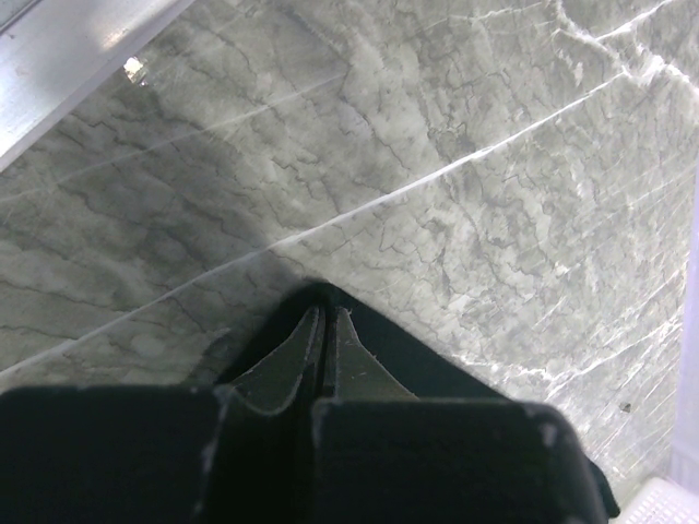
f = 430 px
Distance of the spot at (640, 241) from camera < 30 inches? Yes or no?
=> Yes
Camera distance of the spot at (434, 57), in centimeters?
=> 13.3 centimeters
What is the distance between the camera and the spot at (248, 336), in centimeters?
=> 14.4 centimeters
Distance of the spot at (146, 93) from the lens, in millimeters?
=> 97 millimeters
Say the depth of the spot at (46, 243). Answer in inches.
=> 4.0 inches
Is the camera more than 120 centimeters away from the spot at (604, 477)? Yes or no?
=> No
